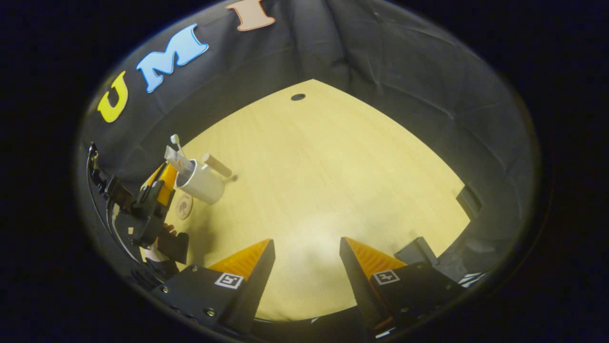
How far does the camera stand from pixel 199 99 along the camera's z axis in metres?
0.451

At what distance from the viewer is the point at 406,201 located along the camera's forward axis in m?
0.215

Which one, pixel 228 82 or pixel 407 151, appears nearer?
pixel 407 151

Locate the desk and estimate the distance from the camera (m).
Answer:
(333, 157), 0.299 m

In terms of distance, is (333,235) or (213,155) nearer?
(333,235)

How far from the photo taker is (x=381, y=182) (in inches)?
9.68

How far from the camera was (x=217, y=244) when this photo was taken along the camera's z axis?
0.821ft

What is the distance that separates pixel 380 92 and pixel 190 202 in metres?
0.797

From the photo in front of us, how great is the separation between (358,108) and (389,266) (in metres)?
0.414

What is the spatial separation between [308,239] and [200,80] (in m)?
0.721

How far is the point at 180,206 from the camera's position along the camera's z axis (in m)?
0.316

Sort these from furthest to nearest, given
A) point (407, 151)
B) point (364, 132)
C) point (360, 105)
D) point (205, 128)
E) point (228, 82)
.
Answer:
point (205, 128) > point (228, 82) > point (360, 105) > point (364, 132) > point (407, 151)

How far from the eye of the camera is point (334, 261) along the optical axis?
0.197 meters

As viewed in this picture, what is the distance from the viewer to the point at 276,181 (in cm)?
30.1

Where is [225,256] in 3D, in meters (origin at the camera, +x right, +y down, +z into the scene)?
(-0.157, 0.182, 0.231)

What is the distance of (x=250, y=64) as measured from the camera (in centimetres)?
44.4

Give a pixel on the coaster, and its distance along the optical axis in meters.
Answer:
[182,207], 0.312 meters

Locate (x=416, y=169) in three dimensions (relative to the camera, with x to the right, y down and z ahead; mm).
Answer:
(215, -12, 237)

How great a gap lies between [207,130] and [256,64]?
0.385 m
